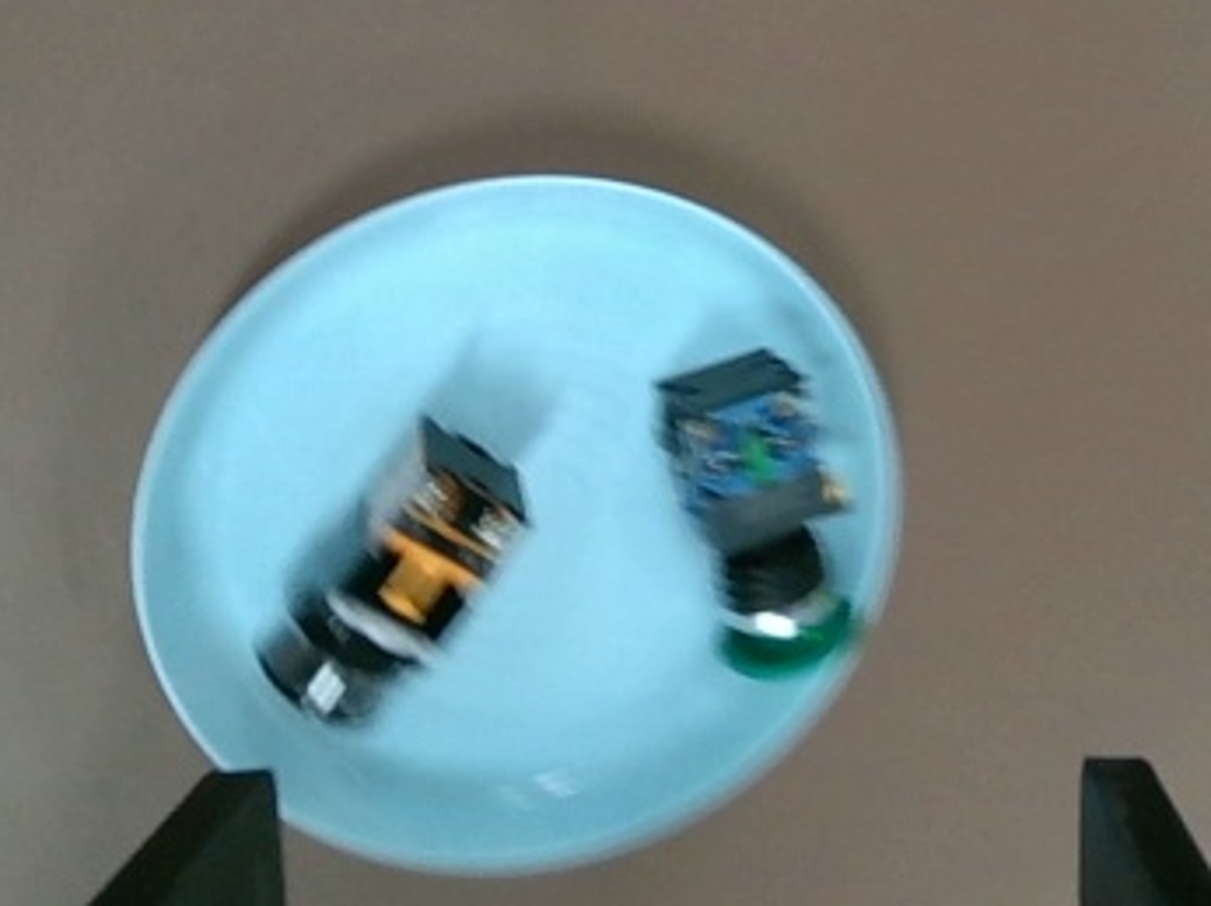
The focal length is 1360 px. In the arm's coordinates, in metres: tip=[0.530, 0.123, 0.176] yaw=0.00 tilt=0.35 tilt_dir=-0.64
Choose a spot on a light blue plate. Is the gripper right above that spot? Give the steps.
Light blue plate: at (519, 313)
Spot straight below the gripper: (520, 327)
Offset right in the picture ≈ 0.000 m
Offset up in the picture ≈ 0.003 m
Picture right, in the arm's axes = (cos(yaw), sin(yaw)) = (cos(0.00), sin(0.00)) = (1.000, 0.000)
Picture up, in the arm's axes = (-sin(yaw), cos(yaw)) = (0.000, 1.000)
Move = offset right × picture right + offset up × picture up = 0.000 × (1.000, 0.000) + 0.003 × (0.000, 1.000) = (0.000, 0.003) m
Goal = tip + move = (0.530, 0.123) + (0.000, 0.003) = (0.530, 0.126) m
Length of the move = √(0.000² + 0.003²) = 0.003 m
Lined up (within 0.02 m)? 0.003 < 0.02, so yes
